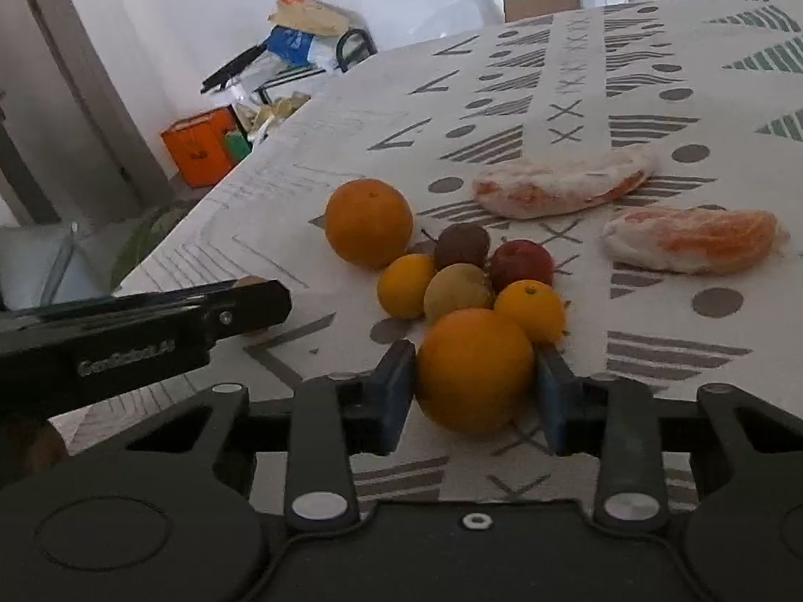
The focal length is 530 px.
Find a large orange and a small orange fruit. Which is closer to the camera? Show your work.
Large orange: pixel (369, 223), depth: about 22.5 cm
Small orange fruit: pixel (531, 303), depth: about 16.7 cm
Comparison: 16.7 < 22.5
Answer: small orange fruit
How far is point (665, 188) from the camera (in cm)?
22.4
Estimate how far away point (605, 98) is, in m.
0.285
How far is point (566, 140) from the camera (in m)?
0.272
